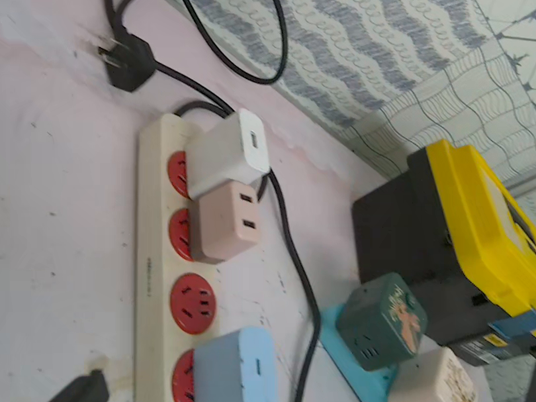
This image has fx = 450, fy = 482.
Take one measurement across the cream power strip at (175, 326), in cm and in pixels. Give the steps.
Real span ≈ 5.2 cm
Edges: (135, 327), (218, 325)
Span in the image = √((218 - 135)² + (327 - 325)²) = 83 px
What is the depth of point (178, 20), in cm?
48.5
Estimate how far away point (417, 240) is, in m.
0.520
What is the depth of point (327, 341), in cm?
43.0
